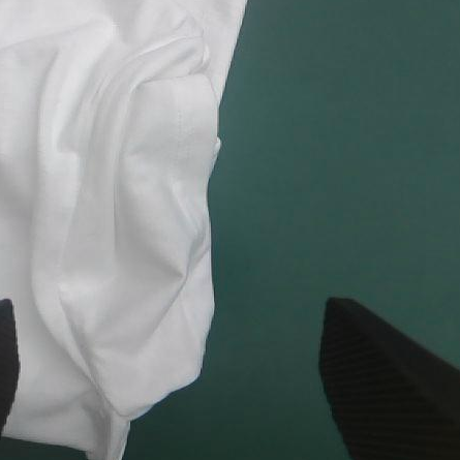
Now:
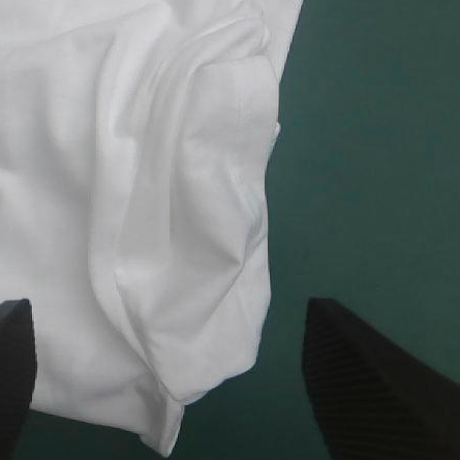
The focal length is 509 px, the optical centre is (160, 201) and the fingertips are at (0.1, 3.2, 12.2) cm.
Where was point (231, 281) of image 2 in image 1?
[175, 294]
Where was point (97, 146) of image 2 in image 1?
[40, 161]
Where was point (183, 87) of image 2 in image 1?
[125, 103]
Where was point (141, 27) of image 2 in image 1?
[84, 43]
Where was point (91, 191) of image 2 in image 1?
[33, 207]
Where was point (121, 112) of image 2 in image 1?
[64, 127]
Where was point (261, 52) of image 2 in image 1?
[201, 70]
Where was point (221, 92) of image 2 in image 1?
[162, 109]
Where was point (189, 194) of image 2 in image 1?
[132, 209]
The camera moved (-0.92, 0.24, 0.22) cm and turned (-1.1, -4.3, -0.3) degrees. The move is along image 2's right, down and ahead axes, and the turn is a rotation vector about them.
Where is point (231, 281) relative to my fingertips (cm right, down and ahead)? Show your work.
In image 1: (175, 294)
Lens distortion: small
With the camera's turn undone = (175, 294) rotated by (1.1, 4.3, 0.3) degrees = (213, 285)
Disparity in x = 213 - 231 = -18 px
Pixels from centre = 213 - 160 = 53 px
Depth = (focal length × move right - pixels from centre × move ahead) / disparity = (509 × (-0.92) - 53 × 0.22) / (-18) = (-468.28 - 11.66) / (-18) = -479.94 / (-18) = 26.7 cm
Right of the camera = (x - centre x) × depth / focal length = (231 - 160) × 26.7 / 509 = 3.7 cm
Down from the camera = (y - centre y) × depth / focal length = (281 - 201) × 26.7 / 509 = 4.2 cm
From the fingertips = (right, down, depth) - fingertips = (3.7, 4.2, 26.7) - (0.1, 3.2, 12.2) = (3.6, 1.0, 14.5) cm
Would closing now pinch that exact spot? no
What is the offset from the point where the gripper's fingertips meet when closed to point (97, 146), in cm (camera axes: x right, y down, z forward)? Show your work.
In image 1: (40, 161)
Lens distortion: small
With the camera's turn undone = (40, 161) rotated by (1.1, 4.3, 0.3) degrees = (80, 151)
Disparity in x = 80 - 97 = -17 px
Pixels from centre = 80 - 160 = -80 px
Depth = (focal length × move right - pixels from centre × move ahead) / disparity = (509 × (-0.92) - (-80) × 0.22) / (-17) = (-468.28 - (-17.6)) / (-17) = -450.68 / (-17) = 26.5 cm
Right of the camera = (x - centre x) × depth / focal length = (97 - 160) × 26.5 / 509 = -3.3 cm
Down from the camera = (y - centre y) × depth / focal length = (146 - 201) × 26.5 / 509 = -2.9 cm
From the fingertips = (right, down, depth) - fingertips = (-3.3, -2.9, 26.5) - (0.1, 3.2, 12.2) = (-3.4, -6.1, 14.3) cm
Would closing now pinch that exact spot? no
